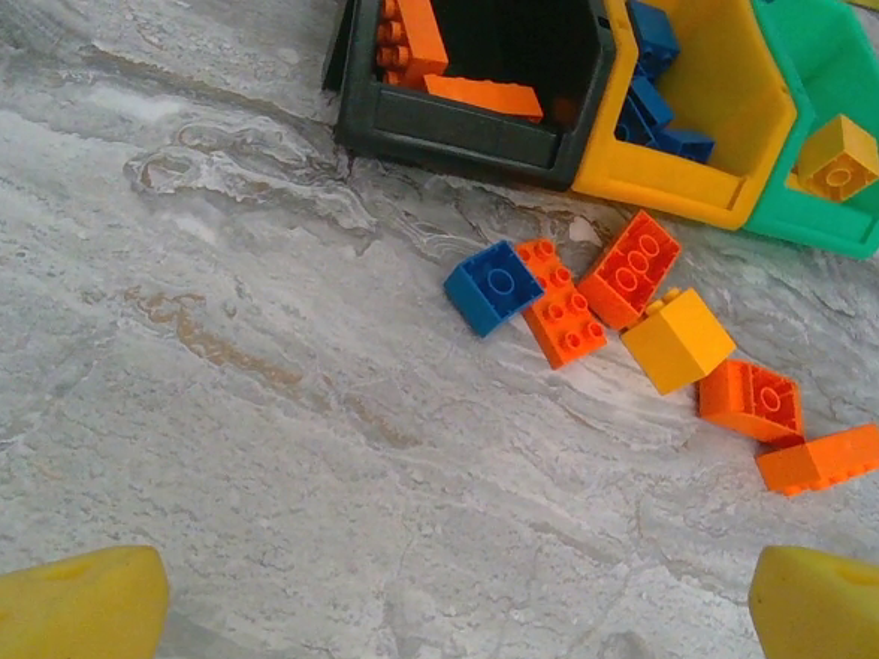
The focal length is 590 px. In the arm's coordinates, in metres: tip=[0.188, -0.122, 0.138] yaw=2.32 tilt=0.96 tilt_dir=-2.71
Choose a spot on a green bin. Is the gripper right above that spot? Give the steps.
Green bin: at (846, 223)
Spot straight below the gripper: (307, 611)
Gap right in the picture: about 0.309 m
Gap up in the picture: about 0.231 m
Picture right, in the arm's axes = (cos(yaw), sin(yaw)) = (cos(2.32), sin(2.32)) = (-0.681, 0.732)
Picture up, in the arm's axes = (-sin(yaw), cos(yaw)) = (-0.732, -0.681)
Move = gap right * picture right + gap up * picture up = 0.309 * (-0.681, 0.732) + 0.231 * (-0.732, -0.681) = (-0.380, 0.069) m
Target = tip + move = (0.188, -0.122) + (-0.380, 0.069) = (-0.192, -0.053) m
Distance to move = sqrt((-0.380)^2 + 0.069^2) = 0.386 m
Lined up (within 0.02 m)? 0.386 >= 0.02, so no
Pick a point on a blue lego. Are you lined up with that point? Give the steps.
Blue lego: at (492, 287)
Spot straight below the gripper: (307, 611)
Gap right in the picture: about 0.063 m
Gap up in the picture: about 0.132 m
Picture right, in the arm's axes = (cos(yaw), sin(yaw)) = (cos(2.32), sin(2.32)) = (-0.681, 0.732)
Picture up, in the arm's axes = (-sin(yaw), cos(yaw)) = (-0.732, -0.681)
Move = gap right * picture right + gap up * picture up = 0.063 * (-0.681, 0.732) + 0.132 * (-0.732, -0.681) = (-0.140, -0.044) m
Target = tip + move = (0.188, -0.122) + (-0.140, -0.044) = (0.048, -0.166) m
Distance to move = sqrt((-0.140)^2 + (-0.044)^2) = 0.147 m
Lined up (within 0.02 m)? 0.147 >= 0.02, so no
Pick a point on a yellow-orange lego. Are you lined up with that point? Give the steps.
Yellow-orange lego: at (839, 156)
Spot straight below the gripper: (307, 611)
Gap right in the picture: about 0.282 m
Gap up in the picture: about 0.257 m
Picture right, in the arm's axes = (cos(yaw), sin(yaw)) = (cos(2.32), sin(2.32)) = (-0.681, 0.732)
Picture up, in the arm's axes = (-sin(yaw), cos(yaw)) = (-0.732, -0.681)
Move = gap right * picture right + gap up * picture up = 0.282 * (-0.681, 0.732) + 0.257 * (-0.732, -0.681) = (-0.380, 0.031) m
Target = tip + move = (0.188, -0.122) + (-0.380, 0.031) = (-0.192, -0.091) m
Distance to move = sqrt((-0.380)^2 + 0.031^2) = 0.381 m
Lined up (within 0.02 m)? 0.381 >= 0.02, so no
